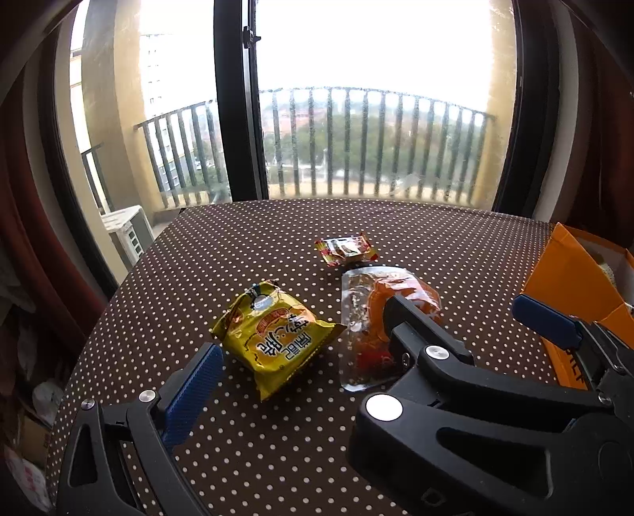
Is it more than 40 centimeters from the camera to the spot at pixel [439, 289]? No
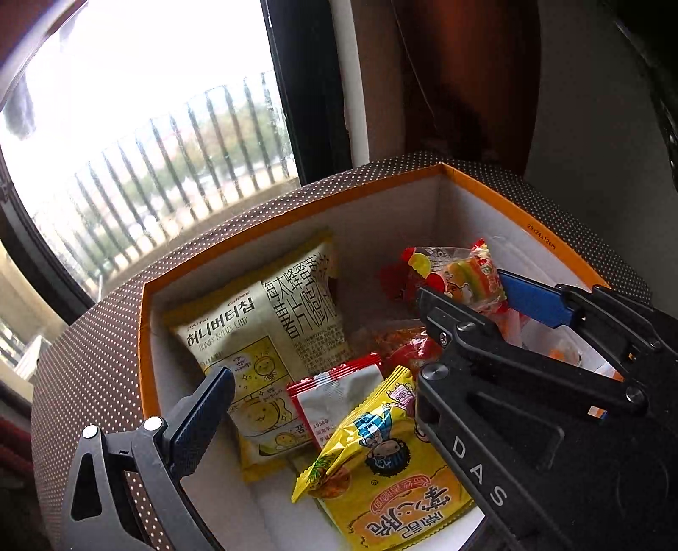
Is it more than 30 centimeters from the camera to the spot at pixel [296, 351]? No
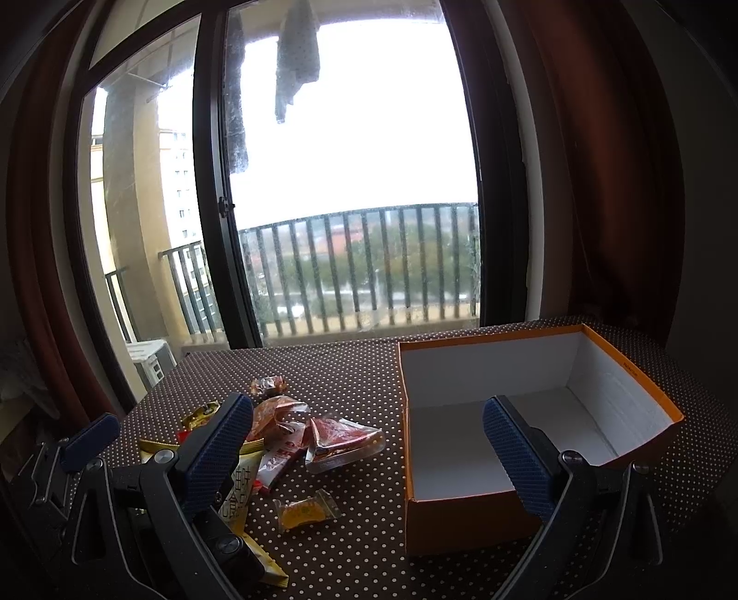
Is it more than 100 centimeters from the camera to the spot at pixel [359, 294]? No
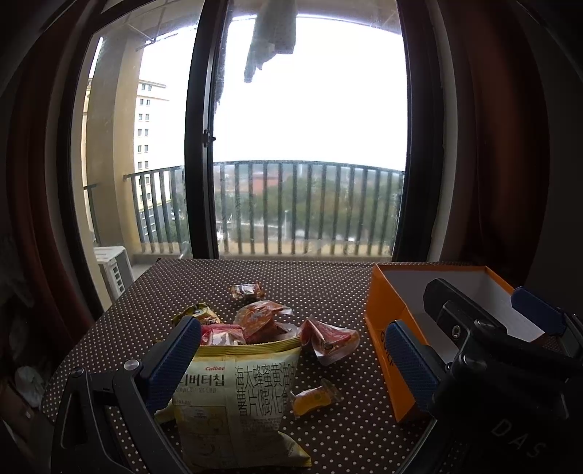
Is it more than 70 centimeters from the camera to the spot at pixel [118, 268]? Yes
